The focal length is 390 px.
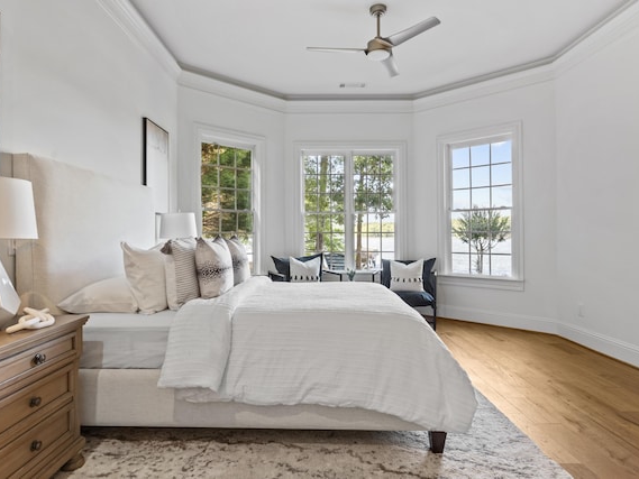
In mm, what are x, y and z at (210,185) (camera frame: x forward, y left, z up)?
(4764, 1349, 666)

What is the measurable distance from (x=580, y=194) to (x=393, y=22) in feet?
8.39

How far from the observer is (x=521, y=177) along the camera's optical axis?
469cm

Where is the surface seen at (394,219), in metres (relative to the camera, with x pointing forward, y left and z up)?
(5.51, -1.06, 0.29)

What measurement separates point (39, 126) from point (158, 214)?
5.30ft

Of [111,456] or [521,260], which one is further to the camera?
[521,260]

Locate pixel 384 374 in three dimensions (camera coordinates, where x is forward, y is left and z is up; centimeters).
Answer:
(190, -32, -66)

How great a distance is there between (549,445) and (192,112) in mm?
4469

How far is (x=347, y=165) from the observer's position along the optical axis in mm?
5508

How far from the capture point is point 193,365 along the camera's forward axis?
6.11 feet

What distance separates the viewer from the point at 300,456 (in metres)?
1.92

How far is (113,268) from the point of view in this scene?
104 inches

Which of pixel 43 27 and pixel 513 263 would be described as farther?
pixel 513 263

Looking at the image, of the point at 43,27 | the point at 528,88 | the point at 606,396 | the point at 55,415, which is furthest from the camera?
the point at 528,88

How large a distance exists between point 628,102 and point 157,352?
4213 mm

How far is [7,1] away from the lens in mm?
1996

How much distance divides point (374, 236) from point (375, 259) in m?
0.34

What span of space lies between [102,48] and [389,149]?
3.68m

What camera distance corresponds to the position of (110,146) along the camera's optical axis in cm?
298

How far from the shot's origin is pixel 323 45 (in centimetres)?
407

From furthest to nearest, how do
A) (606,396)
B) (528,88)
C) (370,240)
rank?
(370,240) > (528,88) > (606,396)

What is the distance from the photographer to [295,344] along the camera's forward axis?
193cm

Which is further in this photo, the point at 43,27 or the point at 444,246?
the point at 444,246
